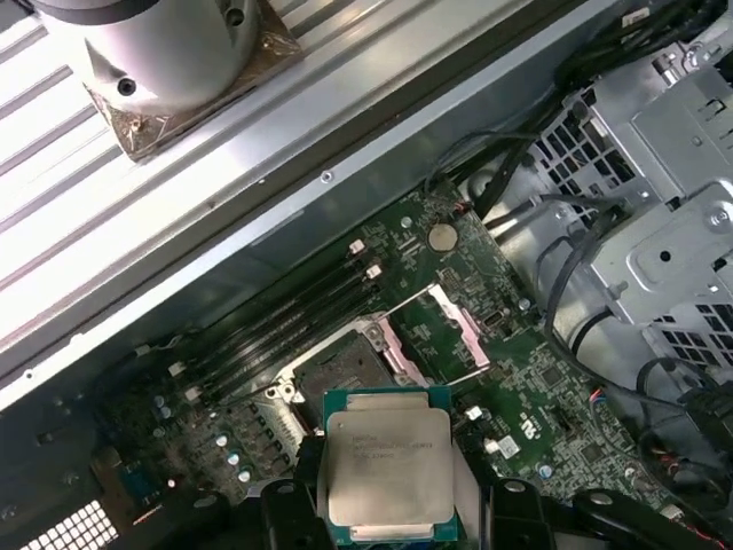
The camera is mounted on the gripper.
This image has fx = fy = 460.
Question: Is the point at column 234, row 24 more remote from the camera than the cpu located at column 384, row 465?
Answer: Yes

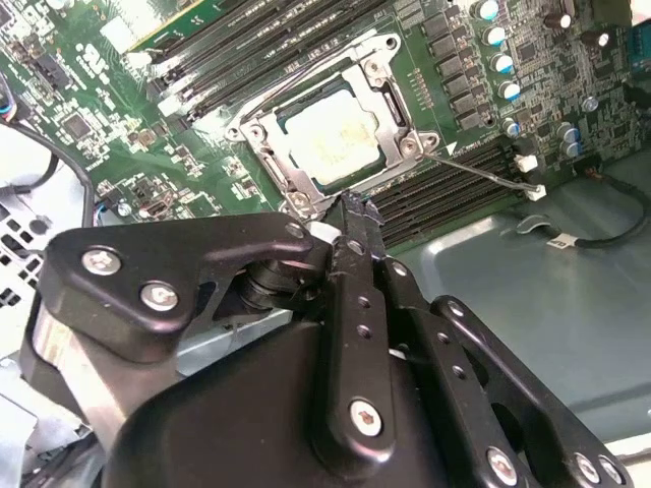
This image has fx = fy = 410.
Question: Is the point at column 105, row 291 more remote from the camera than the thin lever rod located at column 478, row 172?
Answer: No

